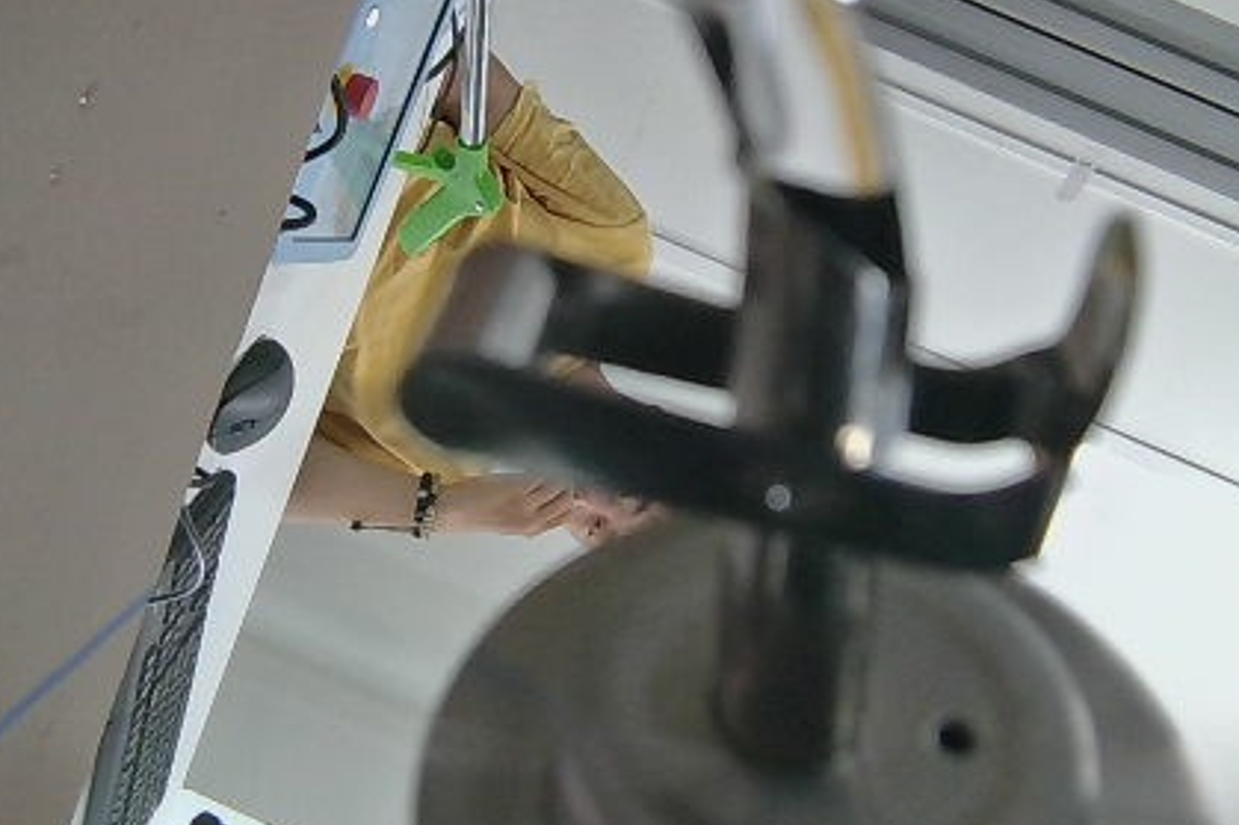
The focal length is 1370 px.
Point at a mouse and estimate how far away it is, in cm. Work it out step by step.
Pixel: (252, 400)
Edges: (226, 453), (280, 345)
Span in pixels = √((280 − 226)² + (453 − 345)²) = 121 px
Real span ≈ 9.1 cm
Distance = focal length × real span / span in pixels = 1370 × 9.1 / 121 = 103.0 cm
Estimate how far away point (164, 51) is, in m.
0.43
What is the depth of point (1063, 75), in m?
0.53
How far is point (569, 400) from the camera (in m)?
0.16
